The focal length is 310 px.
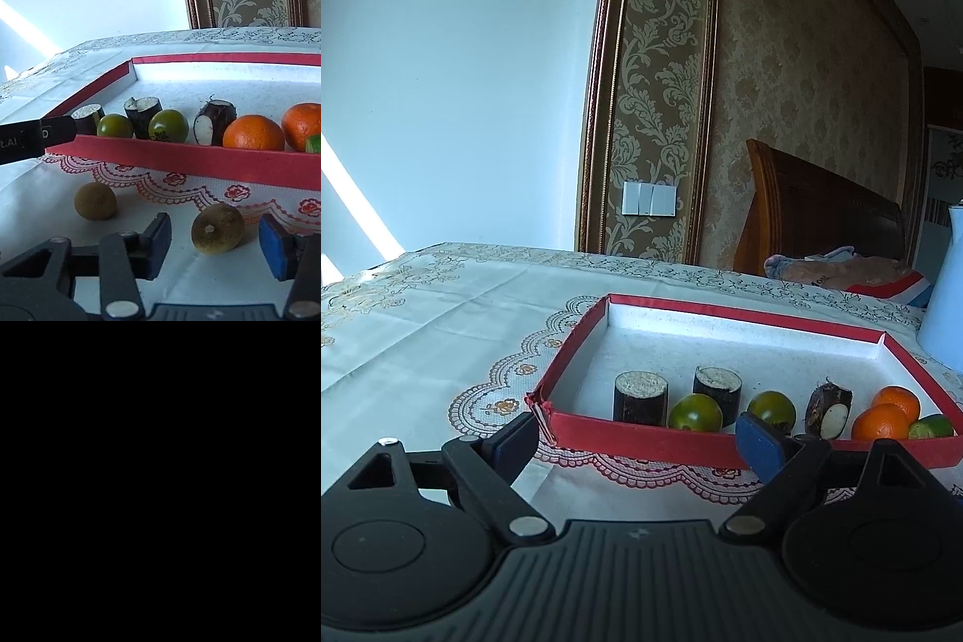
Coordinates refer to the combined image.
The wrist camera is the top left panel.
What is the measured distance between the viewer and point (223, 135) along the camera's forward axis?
23.5cm

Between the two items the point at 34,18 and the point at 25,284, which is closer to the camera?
the point at 25,284

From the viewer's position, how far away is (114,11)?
94.1 centimetres

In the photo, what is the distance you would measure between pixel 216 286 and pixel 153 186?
0.334ft

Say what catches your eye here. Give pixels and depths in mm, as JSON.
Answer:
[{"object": "red tray", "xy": [223, 167], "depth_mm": 214}]

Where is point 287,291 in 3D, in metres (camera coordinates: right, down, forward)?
(0.062, 0.068, 0.139)

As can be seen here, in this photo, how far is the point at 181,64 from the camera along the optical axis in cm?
39.4

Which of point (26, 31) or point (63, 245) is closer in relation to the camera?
point (63, 245)

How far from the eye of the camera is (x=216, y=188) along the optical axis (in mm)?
220

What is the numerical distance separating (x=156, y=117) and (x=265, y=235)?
6.72 inches

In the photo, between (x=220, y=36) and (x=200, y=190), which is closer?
(x=200, y=190)

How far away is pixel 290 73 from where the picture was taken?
32.6 centimetres

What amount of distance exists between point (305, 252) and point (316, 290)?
0.064 ft

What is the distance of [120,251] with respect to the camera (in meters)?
0.086

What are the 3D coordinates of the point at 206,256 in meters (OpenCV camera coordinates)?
(0.025, 0.055, 0.173)

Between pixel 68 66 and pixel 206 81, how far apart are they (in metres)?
0.386

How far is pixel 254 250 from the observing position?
16.7cm

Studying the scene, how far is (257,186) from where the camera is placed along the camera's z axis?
209mm
